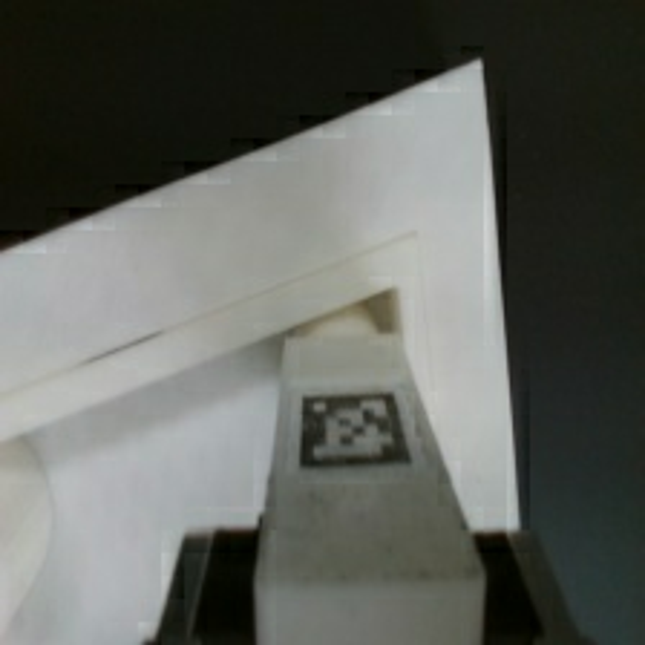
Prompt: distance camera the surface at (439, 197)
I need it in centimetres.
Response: 11.6

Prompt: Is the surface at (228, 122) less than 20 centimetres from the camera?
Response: Yes.

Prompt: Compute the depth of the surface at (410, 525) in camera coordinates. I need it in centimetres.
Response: 6.4

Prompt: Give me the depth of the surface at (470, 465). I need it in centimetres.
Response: 12.6

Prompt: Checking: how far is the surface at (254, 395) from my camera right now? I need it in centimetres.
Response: 14.8

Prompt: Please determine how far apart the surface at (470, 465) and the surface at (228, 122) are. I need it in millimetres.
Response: 90

